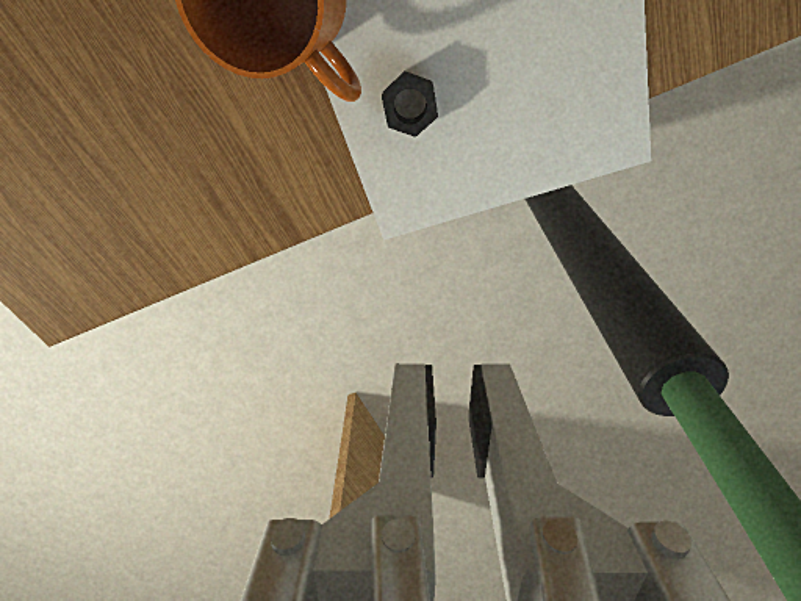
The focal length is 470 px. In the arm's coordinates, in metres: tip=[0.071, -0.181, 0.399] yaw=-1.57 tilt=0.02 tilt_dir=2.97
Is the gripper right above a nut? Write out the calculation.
Nut: at (413, 122)
Going straight down, the gripper lands at: (420, 106)
Error right in the picture ~ -0.005 m
Error up in the picture ~ -0.009 m
Picture right, in the arm's axes = (cos(yaw), sin(yaw)) = (cos(-1.57), sin(-1.57)) = (0.001, -1.000)
Picture up, in the arm's axes = (-sin(yaw), cos(yaw)) = (1.000, 0.001)
Move = error right * picture right + error up * picture up = -0.005 * (0.001, -1.000) + (-0.009) * (1.000, 0.001) = (-0.009, 0.005) m
Target = tip + move = (0.071, -0.181) + (-0.009, 0.005) = (0.062, -0.176) m
Length of the move = sqrt((-0.009)**2 + 0.005**2) = 0.010 m
Lined up (within 0.02 m)? 0.010 < 0.02, so yes
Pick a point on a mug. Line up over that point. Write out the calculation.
Mug: at (272, 38)
Going straight down, the gripper lands at: (420, 106)
Error right in the picture ~ -0.107 m
Error up in the picture ~ 0.046 m
Picture right, in the arm's axes = (cos(yaw), sin(yaw)) = (cos(-1.57), sin(-1.57)) = (0.001, -1.000)
Picture up, in the arm's axes = (-sin(yaw), cos(yaw)) = (1.000, 0.001)
Move = error right * picture right + error up * picture up = -0.107 * (0.001, -1.000) + 0.046 * (1.000, 0.001) = (0.046, 0.107) m
Target = tip + move = (0.071, -0.181) + (0.046, 0.107) = (0.117, -0.074) m
Length of the move = sqrt(0.046**2 + 0.107**2) = 0.116 m
Lined up already (within 0.02 m)? 0.116 >= 0.02, so no
